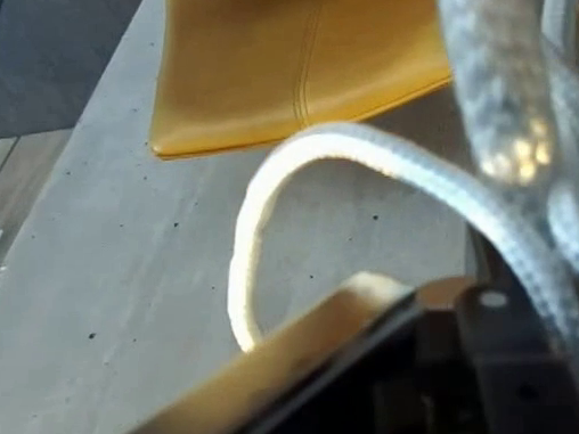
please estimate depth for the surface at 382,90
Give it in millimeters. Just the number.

664

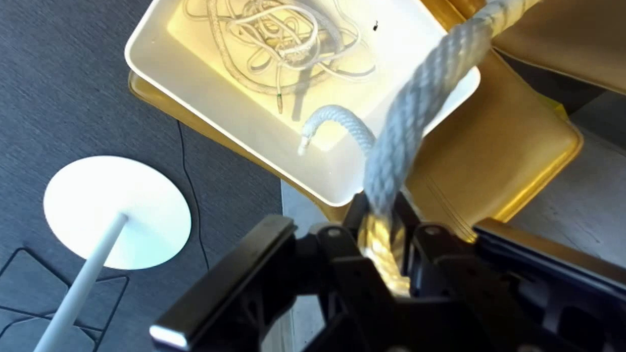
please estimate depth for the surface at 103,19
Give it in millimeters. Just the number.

1218

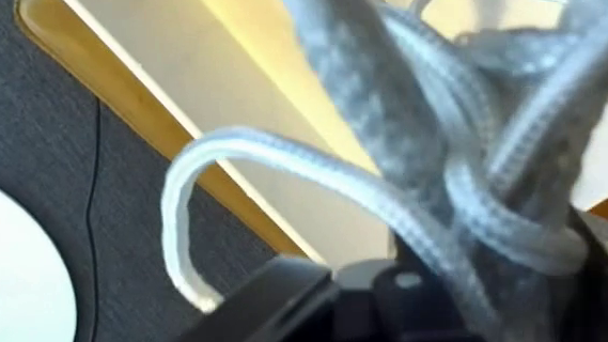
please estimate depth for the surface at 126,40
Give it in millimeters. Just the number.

456

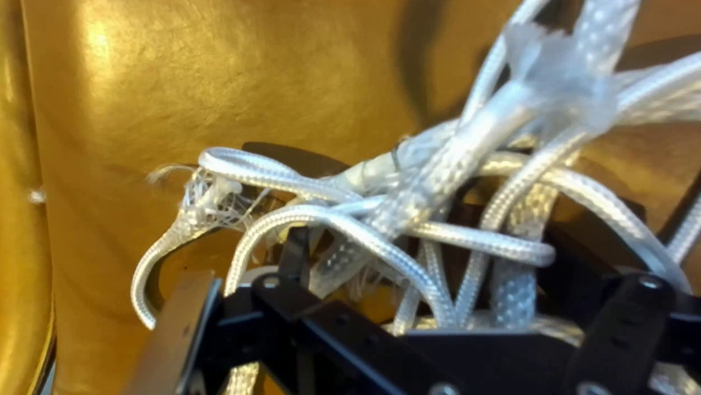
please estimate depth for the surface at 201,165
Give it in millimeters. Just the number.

164

